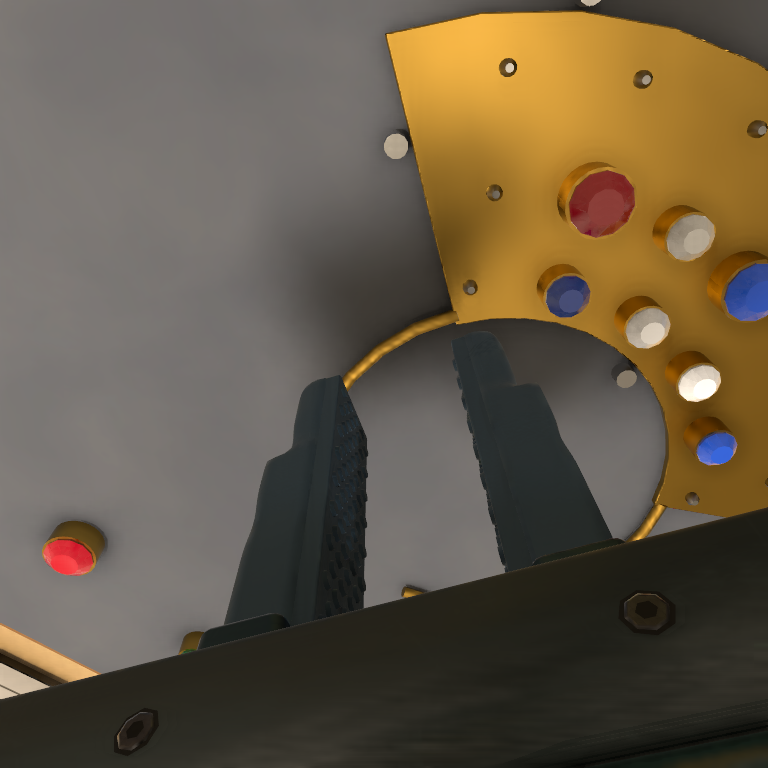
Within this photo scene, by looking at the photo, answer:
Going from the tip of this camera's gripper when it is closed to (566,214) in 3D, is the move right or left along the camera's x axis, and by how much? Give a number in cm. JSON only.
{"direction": "right", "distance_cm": 4.1}

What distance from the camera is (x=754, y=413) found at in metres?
0.198

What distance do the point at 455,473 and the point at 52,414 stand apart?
0.131 metres

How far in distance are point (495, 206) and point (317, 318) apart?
0.194ft

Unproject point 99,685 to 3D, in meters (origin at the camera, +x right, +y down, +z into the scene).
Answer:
(-0.031, 0.033, 0.070)

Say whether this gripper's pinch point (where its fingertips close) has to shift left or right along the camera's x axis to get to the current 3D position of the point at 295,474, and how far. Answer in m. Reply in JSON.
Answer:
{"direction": "left", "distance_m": 0.022}

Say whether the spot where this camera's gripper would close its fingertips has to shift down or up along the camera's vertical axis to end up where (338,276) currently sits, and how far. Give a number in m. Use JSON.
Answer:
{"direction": "up", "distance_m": 0.032}

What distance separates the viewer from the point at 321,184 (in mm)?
166

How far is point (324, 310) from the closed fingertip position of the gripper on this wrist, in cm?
4.4

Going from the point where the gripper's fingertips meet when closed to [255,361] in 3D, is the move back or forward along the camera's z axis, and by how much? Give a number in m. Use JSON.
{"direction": "forward", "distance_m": 0.038}

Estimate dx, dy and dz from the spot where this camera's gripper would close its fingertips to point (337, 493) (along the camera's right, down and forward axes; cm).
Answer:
(-1.4, 1.9, -3.6)

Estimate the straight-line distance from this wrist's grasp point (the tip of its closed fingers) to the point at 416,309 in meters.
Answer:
0.039

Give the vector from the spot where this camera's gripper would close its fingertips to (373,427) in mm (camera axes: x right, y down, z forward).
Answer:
(-9, 12, 49)

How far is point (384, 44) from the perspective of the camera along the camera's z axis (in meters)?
0.151

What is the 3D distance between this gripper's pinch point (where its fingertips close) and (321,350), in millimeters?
45

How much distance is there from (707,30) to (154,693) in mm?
176

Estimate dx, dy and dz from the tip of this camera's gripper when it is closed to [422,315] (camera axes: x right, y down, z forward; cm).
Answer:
(0.6, -2.2, 3.1)

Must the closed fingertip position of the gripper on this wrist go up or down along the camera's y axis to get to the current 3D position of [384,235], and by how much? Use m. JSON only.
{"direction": "up", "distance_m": 0.042}

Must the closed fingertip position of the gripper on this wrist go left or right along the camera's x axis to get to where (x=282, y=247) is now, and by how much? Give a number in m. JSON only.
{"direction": "left", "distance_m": 0.034}

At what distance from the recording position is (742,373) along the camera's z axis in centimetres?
19.1
